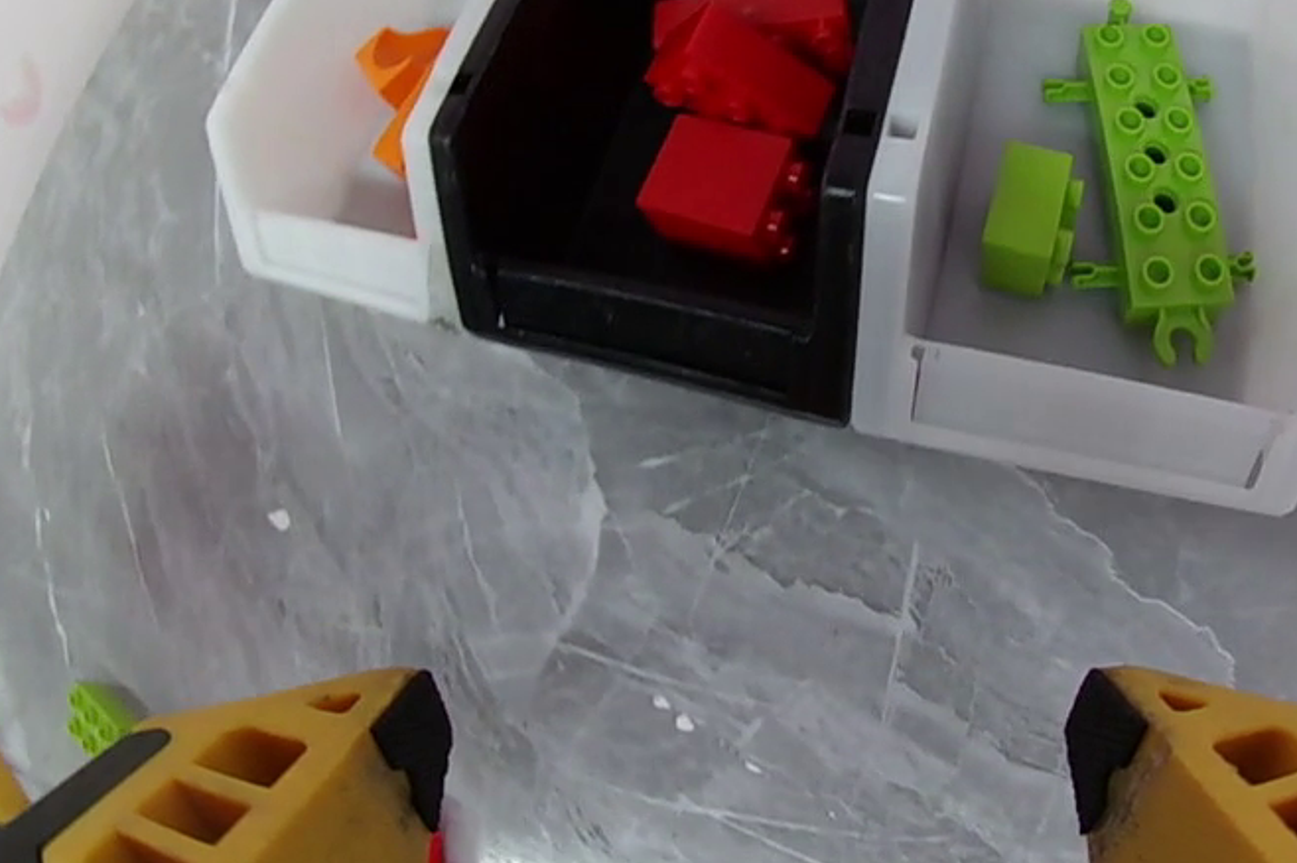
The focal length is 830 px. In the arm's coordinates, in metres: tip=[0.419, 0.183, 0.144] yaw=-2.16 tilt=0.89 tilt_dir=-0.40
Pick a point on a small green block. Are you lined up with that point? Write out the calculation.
Small green block: pixel (1029, 217)
Where the gripper would land if lowered vertically: (868, 673)
Gap right in the picture: about 0.052 m
Gap up in the picture: about 0.113 m
Picture right, in the arm's axes = (cos(yaw), sin(yaw)) = (cos(-2.16), sin(-2.16)) = (-0.556, -0.831)
Picture up, in the arm's axes = (-sin(yaw), cos(yaw)) = (0.831, -0.556)
Move = gap right * picture right + gap up * picture up = 0.052 * (-0.556, -0.831) + 0.113 * (0.831, -0.556) = (0.065, -0.106) m
Target = tip + move = (0.419, 0.183) + (0.065, -0.106) = (0.484, 0.077) m
Distance to move = sqrt(0.065^2 + (-0.106)^2) = 0.124 m
Lined up (within 0.02 m)? 0.124 >= 0.02, so no
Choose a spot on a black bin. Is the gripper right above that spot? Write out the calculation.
Black bin: pixel (631, 310)
Where the gripper would land if lowered vertically: (868, 673)
Gap right in the picture: about -0.053 m
Gap up in the picture: about 0.094 m
Picture right, in the arm's axes = (cos(yaw), sin(yaw)) = (cos(-2.16), sin(-2.16)) = (-0.556, -0.831)
Picture up, in the arm's axes = (-sin(yaw), cos(yaw)) = (0.831, -0.556)
Move = gap right * picture right + gap up * picture up = -0.053 * (-0.556, -0.831) + 0.094 * (0.831, -0.556) = (0.108, -0.008) m
Target = tip + move = (0.419, 0.183) + (0.108, -0.008) = (0.527, 0.175) m
Distance to move = sqrt(0.108^2 + (-0.008)^2) = 0.108 m
Lined up (within 0.02 m)? 0.108 >= 0.02, so no
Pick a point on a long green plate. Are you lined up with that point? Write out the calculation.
Long green plate: pixel (1144, 182)
Where the gripper would land if lowered vertically: (868, 673)
Gap right in the picture: about 0.089 m
Gap up in the picture: about 0.126 m
Picture right, in the arm's axes = (cos(yaw), sin(yaw)) = (cos(-2.16), sin(-2.16)) = (-0.556, -0.831)
Picture up, in the arm's axes = (-sin(yaw), cos(yaw)) = (0.831, -0.556)
Move = gap right * picture right + gap up * picture up = 0.089 * (-0.556, -0.831) + 0.126 * (0.831, -0.556) = (0.055, -0.144) m
Target = tip + move = (0.419, 0.183) + (0.055, -0.144) = (0.474, 0.039) m
Distance to move = sqrt(0.055^2 + (-0.144)^2) = 0.154 m
Lined up (within 0.02 m)? 0.154 >= 0.02, so no
